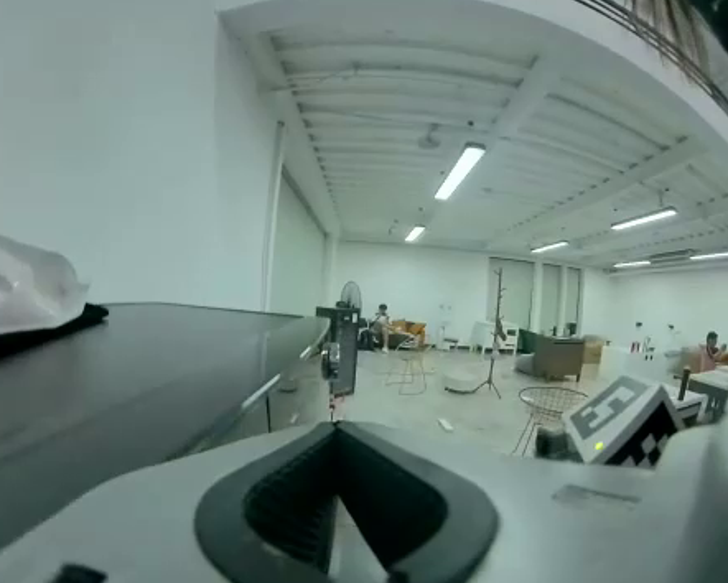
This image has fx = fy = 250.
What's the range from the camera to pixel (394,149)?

About 2.615 m.

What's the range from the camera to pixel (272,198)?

About 1.890 m.

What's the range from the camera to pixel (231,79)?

About 1.069 m.

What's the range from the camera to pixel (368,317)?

About 5.309 m.

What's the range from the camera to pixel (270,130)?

About 1.747 m.

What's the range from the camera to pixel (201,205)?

About 1.023 m.

